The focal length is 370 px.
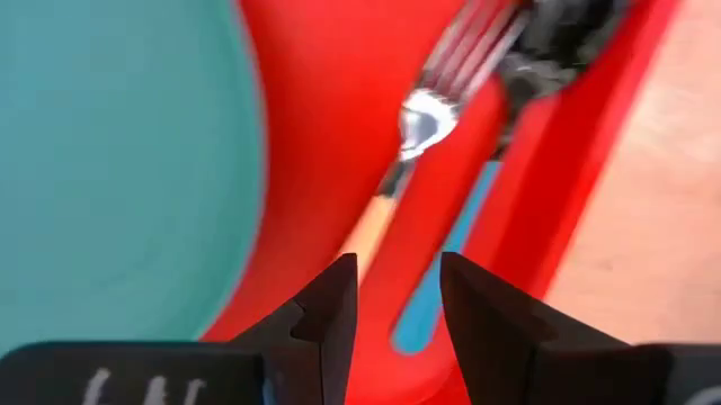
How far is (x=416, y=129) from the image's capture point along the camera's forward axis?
0.160 m

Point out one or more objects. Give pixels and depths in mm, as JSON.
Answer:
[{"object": "spoon", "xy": [421, 313], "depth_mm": 191}, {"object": "fork", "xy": [389, 203], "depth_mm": 164}]

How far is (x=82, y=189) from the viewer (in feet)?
0.519

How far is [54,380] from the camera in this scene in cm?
3.5

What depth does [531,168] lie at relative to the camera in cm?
16.9

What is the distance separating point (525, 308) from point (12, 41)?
20.0 centimetres

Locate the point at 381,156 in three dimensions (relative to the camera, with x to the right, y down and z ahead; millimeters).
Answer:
(9, -21, 165)

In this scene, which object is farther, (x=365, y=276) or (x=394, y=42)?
(x=365, y=276)

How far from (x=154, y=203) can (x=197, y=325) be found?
6.0 cm

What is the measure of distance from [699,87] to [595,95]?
60 millimetres

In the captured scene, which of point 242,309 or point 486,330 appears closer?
point 486,330

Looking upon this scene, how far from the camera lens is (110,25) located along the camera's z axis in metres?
0.138

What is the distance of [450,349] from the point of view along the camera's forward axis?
0.201m

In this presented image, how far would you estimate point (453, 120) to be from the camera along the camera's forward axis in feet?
0.524

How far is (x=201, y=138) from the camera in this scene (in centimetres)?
15.0

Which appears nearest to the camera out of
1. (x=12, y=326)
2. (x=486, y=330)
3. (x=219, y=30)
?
(x=486, y=330)

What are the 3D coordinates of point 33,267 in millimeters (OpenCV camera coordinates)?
(-152, 29, 166)

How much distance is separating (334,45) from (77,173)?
0.408ft
